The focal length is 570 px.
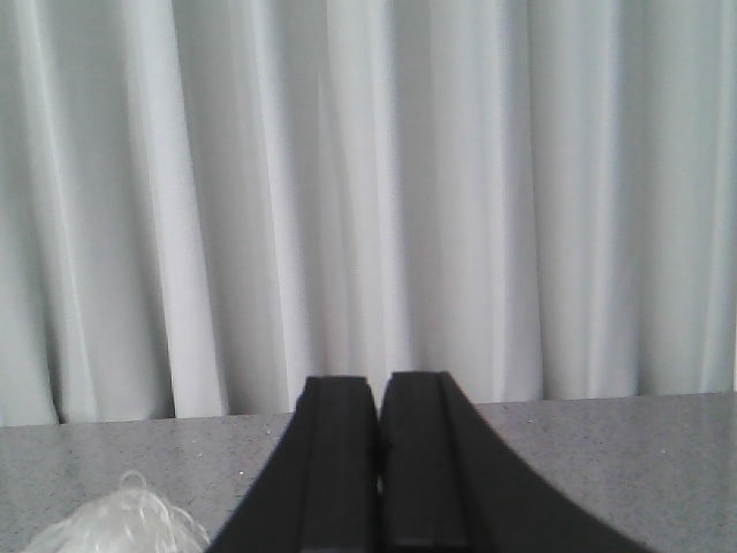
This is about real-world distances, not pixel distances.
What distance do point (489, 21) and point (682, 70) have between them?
23.8 centimetres

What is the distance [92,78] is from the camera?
694 millimetres

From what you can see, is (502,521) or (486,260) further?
(486,260)

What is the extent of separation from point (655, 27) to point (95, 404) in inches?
33.60

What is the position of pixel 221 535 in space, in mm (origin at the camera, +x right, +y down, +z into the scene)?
(-17, 32, 67)

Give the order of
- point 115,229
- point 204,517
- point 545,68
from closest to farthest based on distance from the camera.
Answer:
point 204,517 < point 545,68 < point 115,229

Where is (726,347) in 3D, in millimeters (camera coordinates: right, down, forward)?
(459, 107, 727)

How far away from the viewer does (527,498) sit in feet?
0.230

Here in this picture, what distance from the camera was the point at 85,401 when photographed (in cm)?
78.5

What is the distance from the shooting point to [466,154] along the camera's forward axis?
696mm

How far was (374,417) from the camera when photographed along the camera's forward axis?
0.320 feet

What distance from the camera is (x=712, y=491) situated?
533 millimetres

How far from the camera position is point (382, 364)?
756 mm

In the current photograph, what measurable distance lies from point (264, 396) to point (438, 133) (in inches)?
16.72

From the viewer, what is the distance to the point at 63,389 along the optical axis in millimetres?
797

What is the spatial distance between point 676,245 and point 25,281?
845 mm

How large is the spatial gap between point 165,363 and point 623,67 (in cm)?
69.7

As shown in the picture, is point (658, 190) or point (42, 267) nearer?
point (658, 190)

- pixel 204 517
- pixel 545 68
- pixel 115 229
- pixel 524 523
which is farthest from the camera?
pixel 115 229

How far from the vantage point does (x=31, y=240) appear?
75.6 cm

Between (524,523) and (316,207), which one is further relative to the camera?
(316,207)

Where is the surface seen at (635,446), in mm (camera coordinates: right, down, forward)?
(293, 199, 620)

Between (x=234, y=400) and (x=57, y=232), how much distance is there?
321mm
